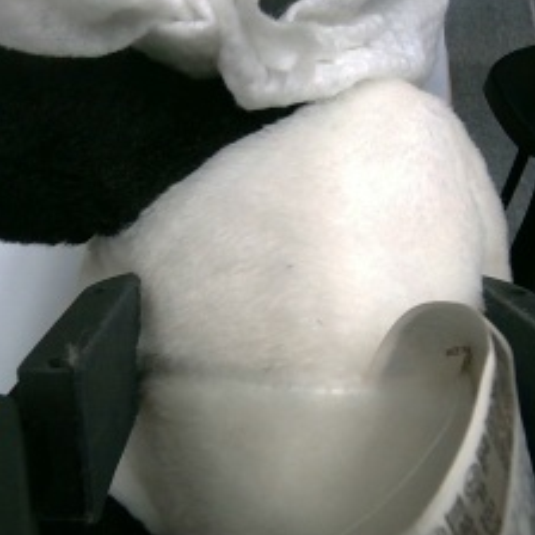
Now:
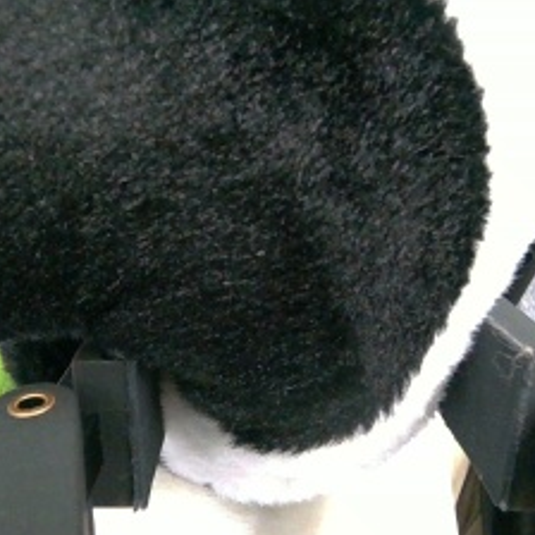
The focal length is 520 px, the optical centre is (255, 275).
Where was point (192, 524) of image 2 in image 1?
hidden
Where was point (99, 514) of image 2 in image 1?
hidden
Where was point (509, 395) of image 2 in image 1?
on the gripper
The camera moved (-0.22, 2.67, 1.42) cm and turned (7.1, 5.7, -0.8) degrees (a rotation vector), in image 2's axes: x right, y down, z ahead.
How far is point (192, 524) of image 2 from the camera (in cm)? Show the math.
Match in image 1: hidden, so can't triangulate
Depth ~ 22.2 cm
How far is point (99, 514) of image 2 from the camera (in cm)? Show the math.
Match in image 1: hidden, so can't triangulate
Depth ~ 22.0 cm
